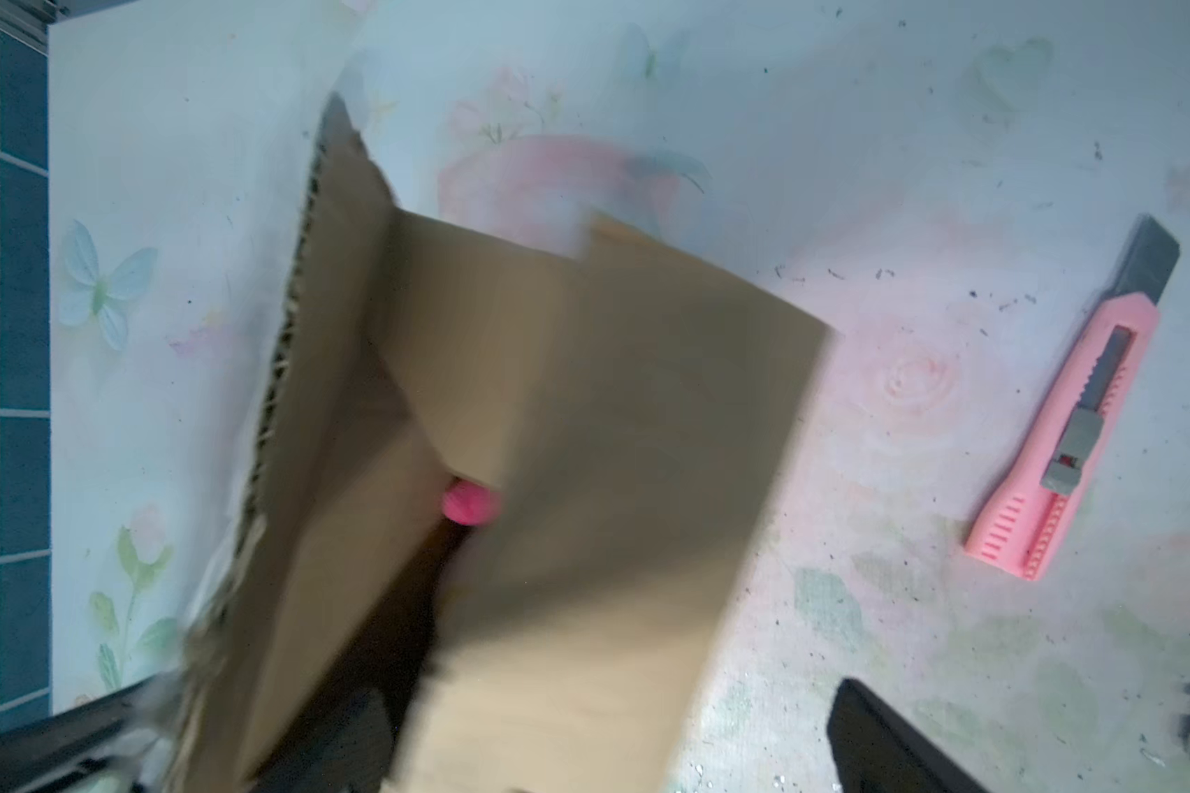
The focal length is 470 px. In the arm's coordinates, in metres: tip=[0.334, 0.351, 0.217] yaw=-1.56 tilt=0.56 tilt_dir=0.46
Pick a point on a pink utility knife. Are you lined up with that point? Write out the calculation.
Pink utility knife: at (1073, 421)
Spot straight below the gripper: (682, 536)
Gap right in the image ≈ 0.195 m
Gap up in the image ≈ 0.063 m
Image right, in the arm's axes = (cos(yaw), sin(yaw)) = (cos(-1.56), sin(-1.56)) = (0.011, -1.000)
Image up, in the arm's axes = (-sin(yaw), cos(yaw)) = (1.000, 0.011)
Move = gap right * image right + gap up * image up = 0.195 * (0.011, -1.000) + 0.063 * (1.000, 0.011) = (0.065, -0.194) m
Target = tip + move = (0.334, 0.351) + (0.065, -0.194) = (0.399, 0.157) m
Distance to move = sqrt(0.065^2 + (-0.194)^2) = 0.205 m
Lined up (within 0.02 m)? 0.205 >= 0.02, so no
